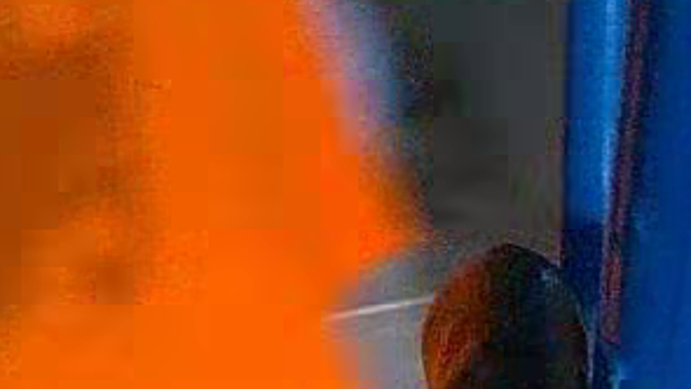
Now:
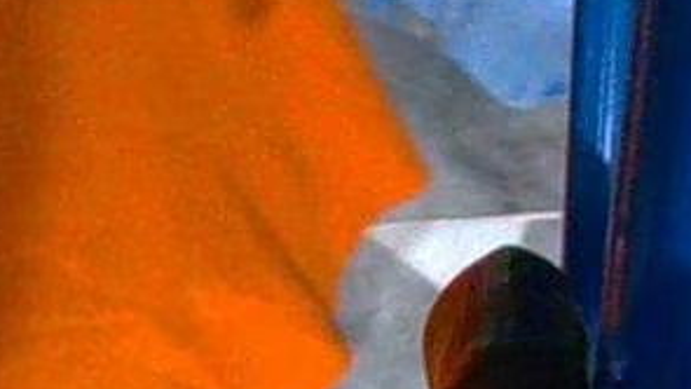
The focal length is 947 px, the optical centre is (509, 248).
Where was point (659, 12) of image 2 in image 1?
on the gripper
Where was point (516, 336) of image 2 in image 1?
on the gripper
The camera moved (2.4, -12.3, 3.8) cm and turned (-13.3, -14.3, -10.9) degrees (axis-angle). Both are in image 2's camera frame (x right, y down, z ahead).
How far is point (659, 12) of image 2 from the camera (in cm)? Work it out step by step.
Same point in image 1: it moves with the camera, so can't triangulate
Depth by eye ~ 5.5 cm
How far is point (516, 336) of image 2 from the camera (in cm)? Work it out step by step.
Same point in image 1: it moves with the camera, so can't triangulate
Depth by eye ~ 7.8 cm
